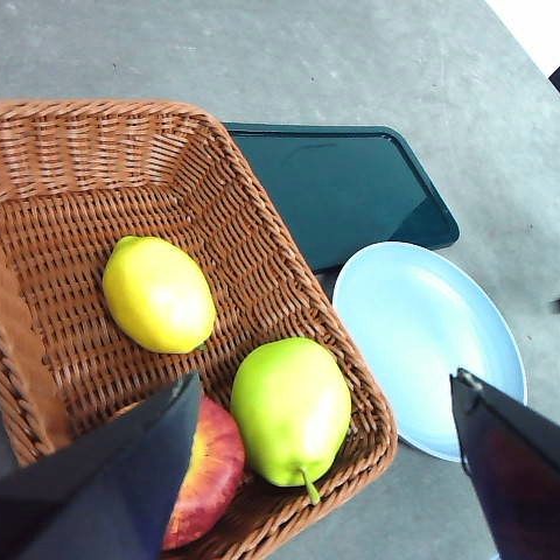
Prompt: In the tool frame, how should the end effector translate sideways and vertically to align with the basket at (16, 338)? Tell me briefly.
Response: Move the gripper 152 millimetres left and 47 millimetres down.

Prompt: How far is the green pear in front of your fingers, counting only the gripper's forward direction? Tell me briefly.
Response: 126 millimetres more.

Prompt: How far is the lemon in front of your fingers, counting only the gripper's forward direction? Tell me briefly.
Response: 163 millimetres more.

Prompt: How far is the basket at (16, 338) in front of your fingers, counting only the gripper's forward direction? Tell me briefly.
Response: 120 millimetres more.

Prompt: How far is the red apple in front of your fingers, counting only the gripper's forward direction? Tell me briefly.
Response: 95 millimetres more.

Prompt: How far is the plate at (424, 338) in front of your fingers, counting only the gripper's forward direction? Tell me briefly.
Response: 316 millimetres more.

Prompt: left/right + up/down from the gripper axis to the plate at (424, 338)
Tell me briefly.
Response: Move the gripper 87 millimetres right and 145 millimetres down.

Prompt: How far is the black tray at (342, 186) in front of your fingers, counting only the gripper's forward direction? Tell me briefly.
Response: 412 millimetres more.

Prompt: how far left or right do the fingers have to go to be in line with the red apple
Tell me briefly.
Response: Close to 57 millimetres left.

